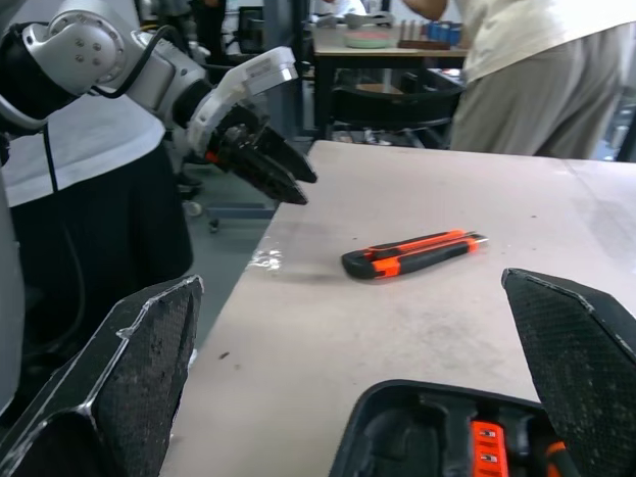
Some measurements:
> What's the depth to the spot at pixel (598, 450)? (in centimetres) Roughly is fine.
Roughly 7 centimetres.
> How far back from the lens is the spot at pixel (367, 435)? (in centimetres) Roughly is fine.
Roughly 22 centimetres.
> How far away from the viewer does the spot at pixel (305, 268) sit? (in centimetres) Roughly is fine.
Roughly 37 centimetres.
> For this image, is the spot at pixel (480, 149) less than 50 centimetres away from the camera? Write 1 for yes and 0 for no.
0
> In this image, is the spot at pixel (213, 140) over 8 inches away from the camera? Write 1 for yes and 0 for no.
1
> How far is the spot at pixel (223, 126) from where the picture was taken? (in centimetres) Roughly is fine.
Roughly 34 centimetres.
